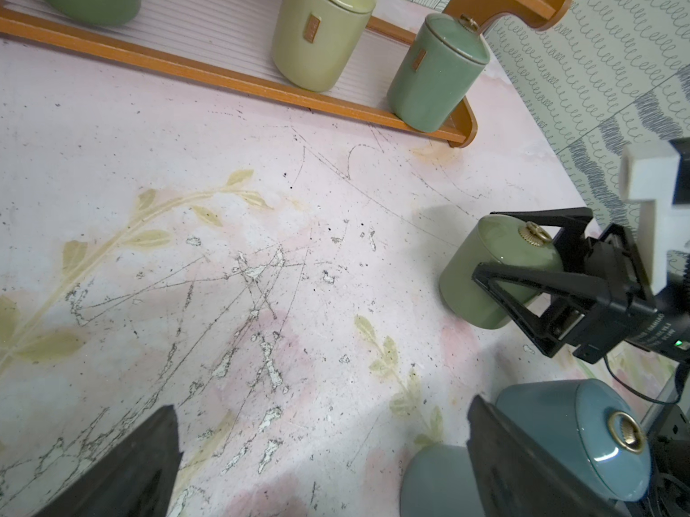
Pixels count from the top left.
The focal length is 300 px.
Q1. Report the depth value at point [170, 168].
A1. Maybe 230 millimetres.

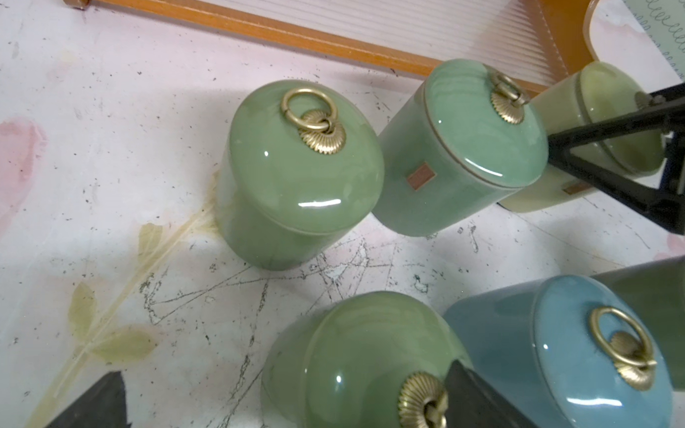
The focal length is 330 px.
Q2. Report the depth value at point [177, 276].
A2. Maybe 175 millimetres.

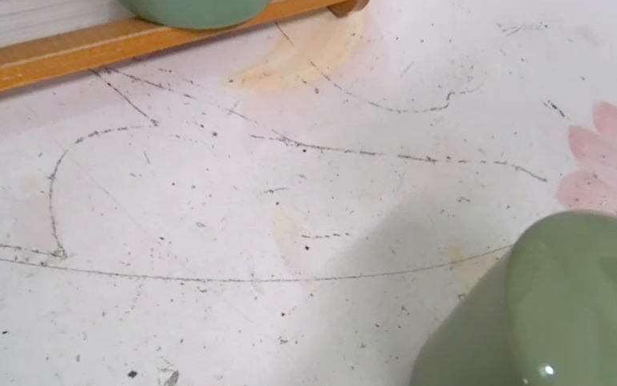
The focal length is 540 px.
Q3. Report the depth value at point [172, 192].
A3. Maybe 225 millimetres.

